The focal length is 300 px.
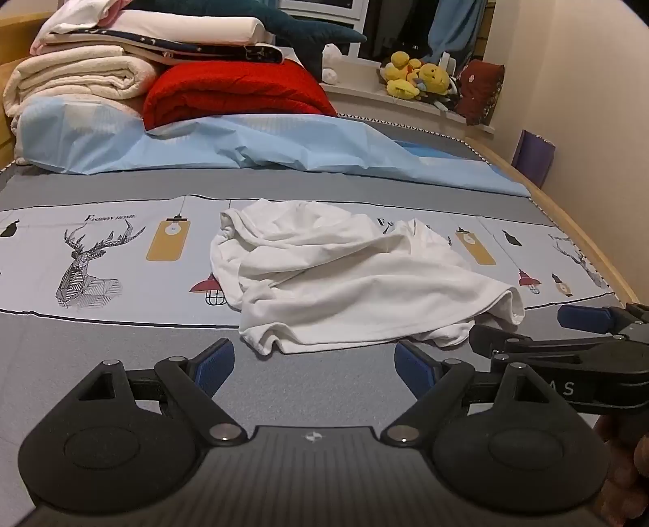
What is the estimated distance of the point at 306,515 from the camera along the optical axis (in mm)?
38

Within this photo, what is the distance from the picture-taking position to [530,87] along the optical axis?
3.603 feet

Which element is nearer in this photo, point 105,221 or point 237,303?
point 237,303

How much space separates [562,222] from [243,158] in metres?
1.076

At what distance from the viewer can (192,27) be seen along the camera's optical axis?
0.613 meters

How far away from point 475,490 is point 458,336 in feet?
1.281

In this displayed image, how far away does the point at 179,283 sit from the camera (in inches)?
16.19

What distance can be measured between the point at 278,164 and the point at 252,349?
1.844 feet

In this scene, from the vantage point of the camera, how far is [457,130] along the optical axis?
1.342 m

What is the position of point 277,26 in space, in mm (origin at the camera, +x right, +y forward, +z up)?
(-130, 742, 797)

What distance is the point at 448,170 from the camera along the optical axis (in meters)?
0.913

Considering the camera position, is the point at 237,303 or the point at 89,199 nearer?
the point at 237,303

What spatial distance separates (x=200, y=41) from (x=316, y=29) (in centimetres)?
36.3

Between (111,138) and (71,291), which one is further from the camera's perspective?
(111,138)

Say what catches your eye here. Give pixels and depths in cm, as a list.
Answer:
- light blue cover [284,150]: 73.7 cm
- crumpled white garment [344,276]: 42.0 cm
- red blanket [239,93]: 68.0 cm
- printed sheet [101,251]: 42.7 cm

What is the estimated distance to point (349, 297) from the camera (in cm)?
39.5

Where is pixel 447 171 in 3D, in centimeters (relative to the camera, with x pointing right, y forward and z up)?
(43.3, 90.1, 33.3)

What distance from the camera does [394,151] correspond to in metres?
0.818
